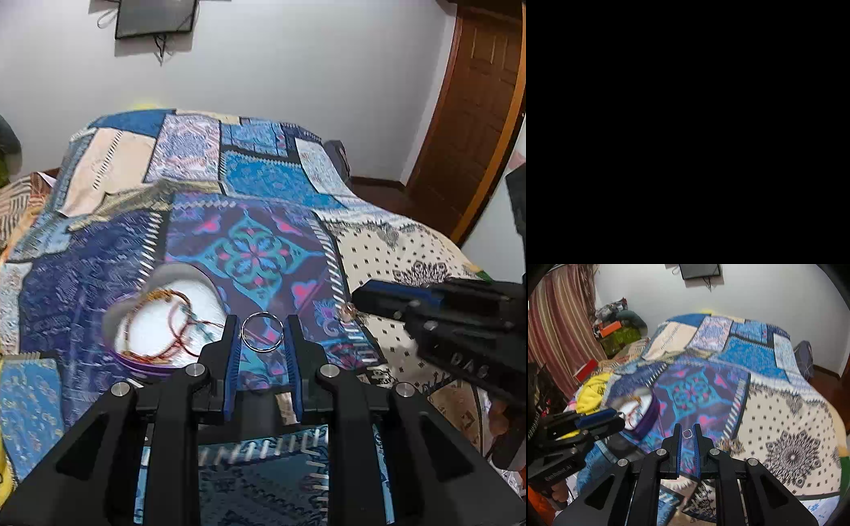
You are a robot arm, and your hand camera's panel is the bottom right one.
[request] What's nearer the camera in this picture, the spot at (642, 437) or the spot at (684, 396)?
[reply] The spot at (642, 437)
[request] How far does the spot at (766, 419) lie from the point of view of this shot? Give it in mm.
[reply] 182 mm
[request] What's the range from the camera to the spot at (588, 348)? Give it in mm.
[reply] 1287 mm
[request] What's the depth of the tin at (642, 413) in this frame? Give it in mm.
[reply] 208 mm
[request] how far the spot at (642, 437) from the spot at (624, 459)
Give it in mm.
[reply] 141 mm
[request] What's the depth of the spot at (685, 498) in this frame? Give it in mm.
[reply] 125 mm
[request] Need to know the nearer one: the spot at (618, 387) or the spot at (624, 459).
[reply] The spot at (624, 459)
